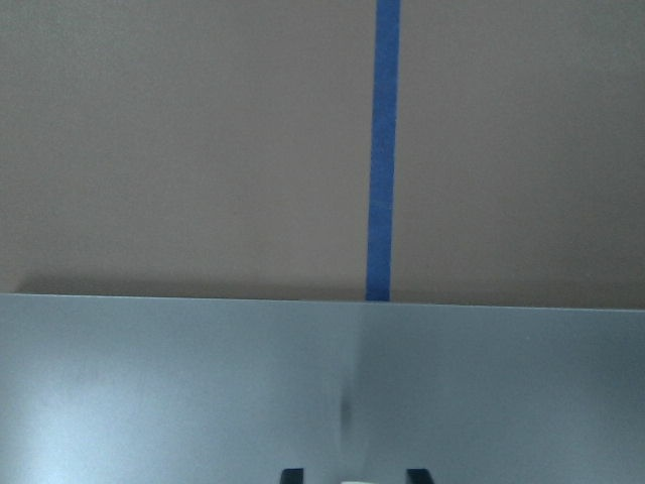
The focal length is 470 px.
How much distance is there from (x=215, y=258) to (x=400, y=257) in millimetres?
78

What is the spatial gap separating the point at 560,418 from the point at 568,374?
0.71 inches

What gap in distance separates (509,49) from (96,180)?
183mm

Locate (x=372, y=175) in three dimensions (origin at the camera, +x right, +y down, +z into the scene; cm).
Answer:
(2.1, -2.9, 19.7)

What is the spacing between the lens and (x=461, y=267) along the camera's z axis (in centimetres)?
19.6

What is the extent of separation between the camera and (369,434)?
187 millimetres

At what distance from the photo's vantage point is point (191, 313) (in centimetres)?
18.8

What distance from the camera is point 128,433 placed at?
0.612ft

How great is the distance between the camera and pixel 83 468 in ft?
0.610

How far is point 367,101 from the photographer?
0.198m

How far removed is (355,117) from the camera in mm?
197

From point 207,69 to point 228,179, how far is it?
48 millimetres

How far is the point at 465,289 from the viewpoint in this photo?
19.6cm

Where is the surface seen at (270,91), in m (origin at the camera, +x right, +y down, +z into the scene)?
(-0.022, -0.065, 0.198)

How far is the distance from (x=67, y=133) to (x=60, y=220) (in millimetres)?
37

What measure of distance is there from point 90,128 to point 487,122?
6.59 inches

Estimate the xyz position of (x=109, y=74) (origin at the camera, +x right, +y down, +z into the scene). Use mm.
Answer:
(-90, -72, 198)

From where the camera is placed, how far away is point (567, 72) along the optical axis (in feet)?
0.648
